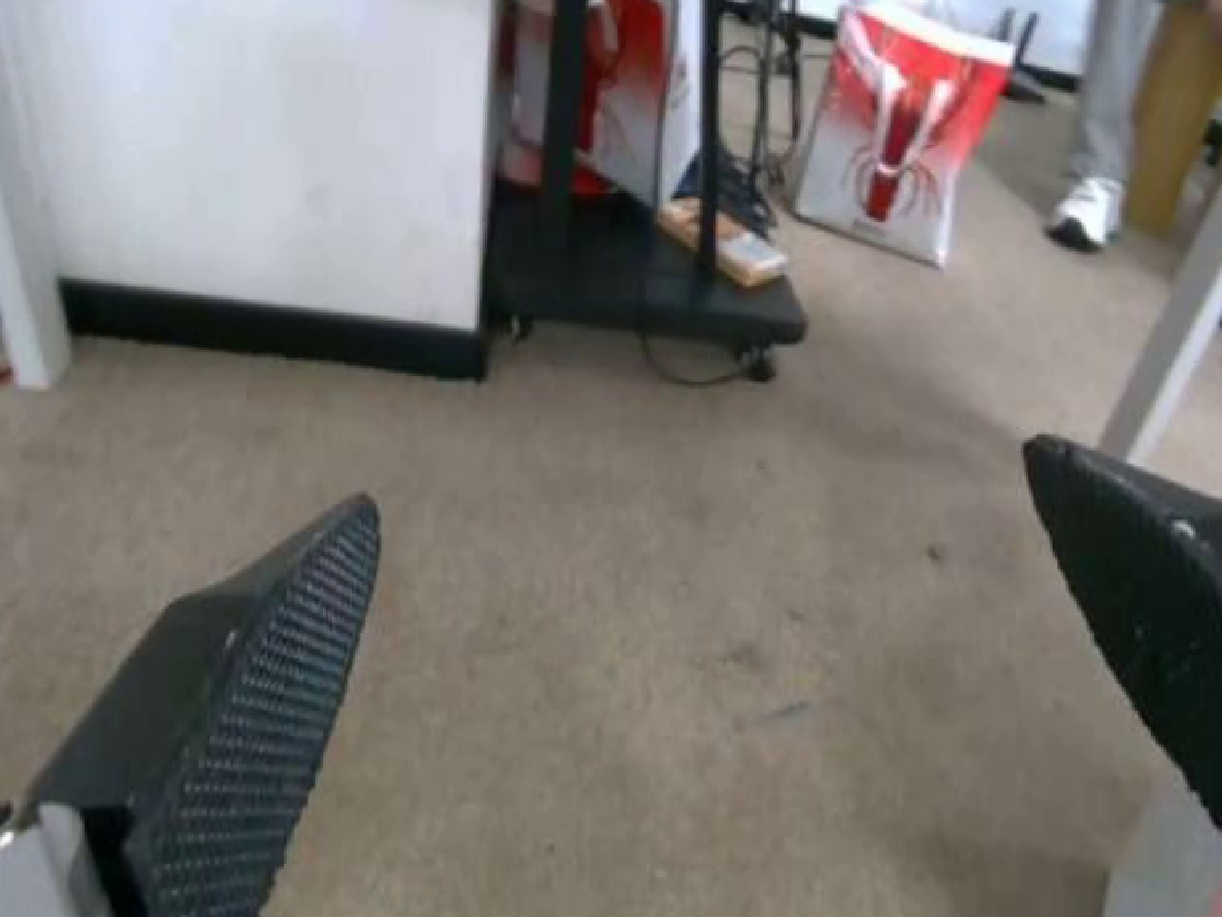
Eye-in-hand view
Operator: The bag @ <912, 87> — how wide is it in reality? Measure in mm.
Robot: 275 millimetres
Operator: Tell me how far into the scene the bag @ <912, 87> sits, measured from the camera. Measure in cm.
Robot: 134.6 centimetres
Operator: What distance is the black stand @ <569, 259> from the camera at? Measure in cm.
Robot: 101.8 centimetres
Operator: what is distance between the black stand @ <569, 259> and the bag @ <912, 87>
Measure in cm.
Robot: 71.5 centimetres
